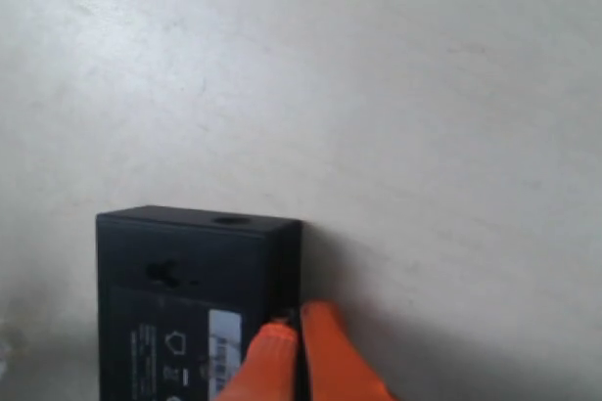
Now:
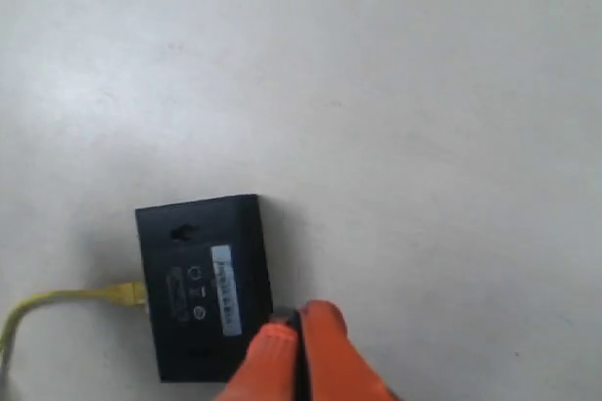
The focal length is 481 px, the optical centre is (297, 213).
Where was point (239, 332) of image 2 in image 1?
out of view
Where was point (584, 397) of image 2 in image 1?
out of view
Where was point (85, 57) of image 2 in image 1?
out of view
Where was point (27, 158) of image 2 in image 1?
out of view
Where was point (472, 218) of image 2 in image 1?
out of view
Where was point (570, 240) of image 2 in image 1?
out of view
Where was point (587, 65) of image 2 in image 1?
out of view
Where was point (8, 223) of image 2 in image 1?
out of view
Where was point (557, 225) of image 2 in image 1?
out of view
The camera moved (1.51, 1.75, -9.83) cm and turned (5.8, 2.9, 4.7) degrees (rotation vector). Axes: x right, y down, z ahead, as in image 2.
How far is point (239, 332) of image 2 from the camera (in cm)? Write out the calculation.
In image 1: out of view, so can't triangulate
Estimated depth ≈ 21.7 cm
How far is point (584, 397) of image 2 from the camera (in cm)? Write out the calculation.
In image 1: out of view, so can't triangulate
Estimated depth ≈ 19.7 cm
